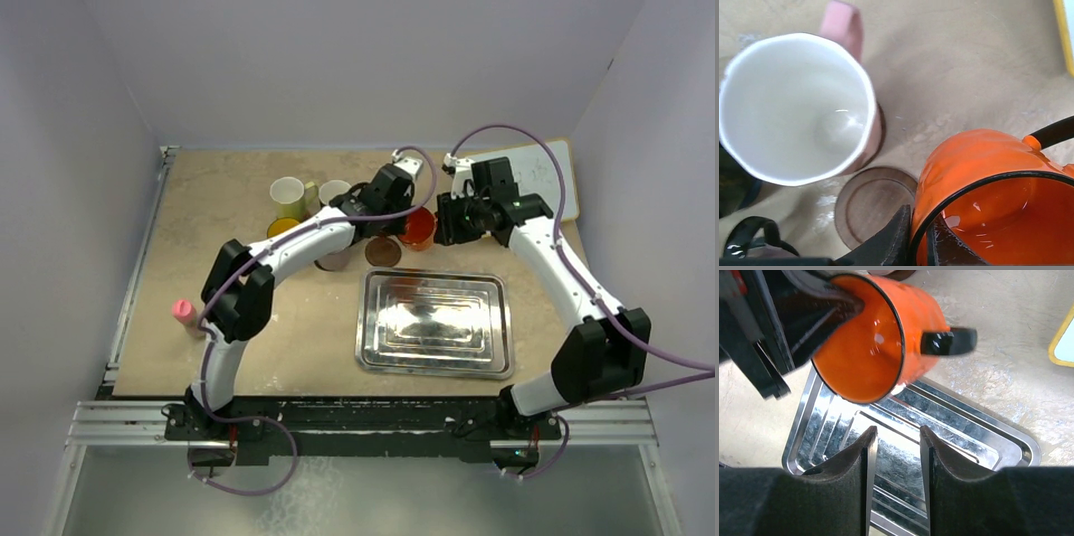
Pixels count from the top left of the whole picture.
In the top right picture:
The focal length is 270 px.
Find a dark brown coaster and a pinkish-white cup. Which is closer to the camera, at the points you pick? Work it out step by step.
Dark brown coaster: pixel (872, 207), depth ≈ 25.9 cm
Pinkish-white cup: pixel (793, 108), depth ≈ 20.0 cm
Compare the depths: 20.0 < 25.9
Closer to the camera: pinkish-white cup
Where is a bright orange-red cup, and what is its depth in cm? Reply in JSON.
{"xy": [1014, 204], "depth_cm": 17.6}
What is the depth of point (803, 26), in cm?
25.8
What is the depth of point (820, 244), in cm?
25.8
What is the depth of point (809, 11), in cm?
25.9
